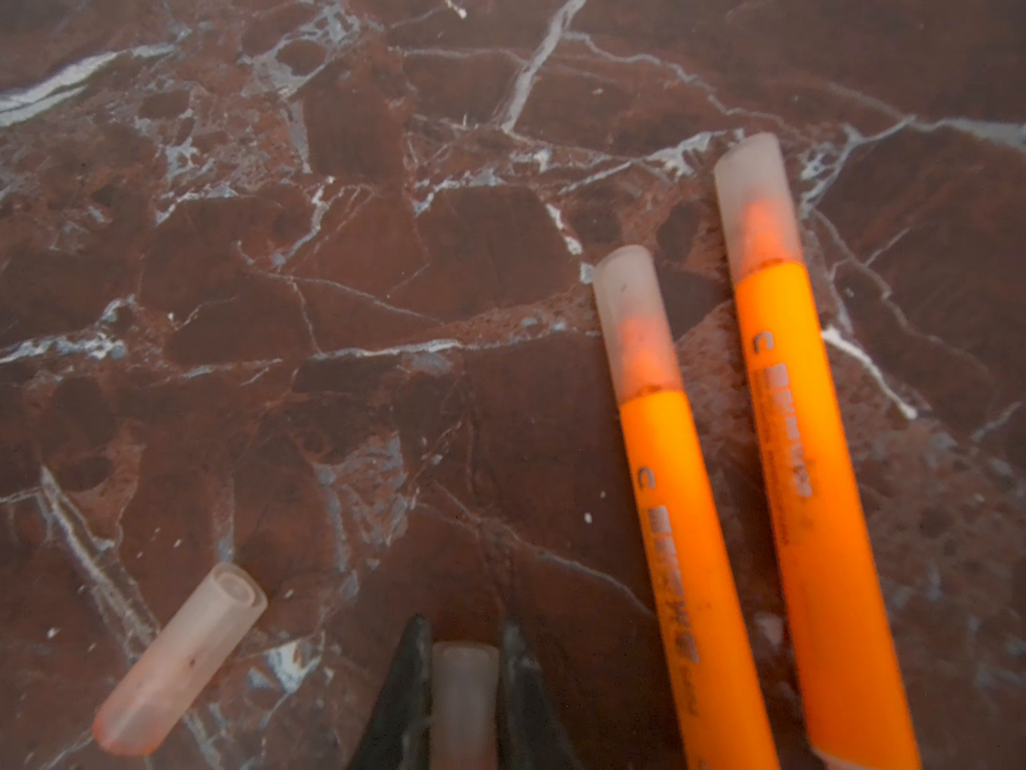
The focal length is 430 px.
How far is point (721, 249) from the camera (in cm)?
11.9
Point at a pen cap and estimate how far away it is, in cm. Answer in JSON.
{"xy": [172, 672], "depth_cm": 9.4}
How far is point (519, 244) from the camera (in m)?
0.128
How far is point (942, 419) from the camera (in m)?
0.101
